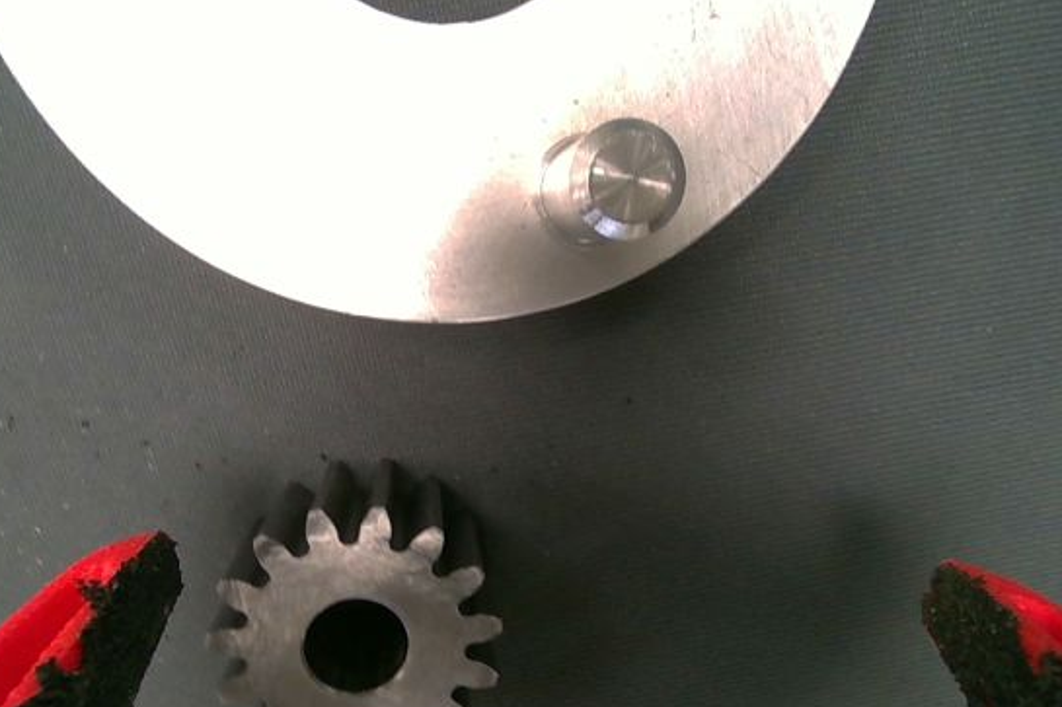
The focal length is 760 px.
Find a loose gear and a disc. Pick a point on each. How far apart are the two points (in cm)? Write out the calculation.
Loose gear: pixel (357, 645), depth ≈ 11.6 cm
Disc: pixel (240, 152), depth ≈ 11.0 cm
Difference across the image ≈ 7.5 cm
Depth difference = 11.6 - 11.0 = 0.6 cm
Straight-line distance = √(difference across the image² + depth difference²) = √(7.5² + 0.6²) = 7.5 cm
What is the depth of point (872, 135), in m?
0.123
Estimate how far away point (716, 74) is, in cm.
11.3
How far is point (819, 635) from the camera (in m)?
0.141
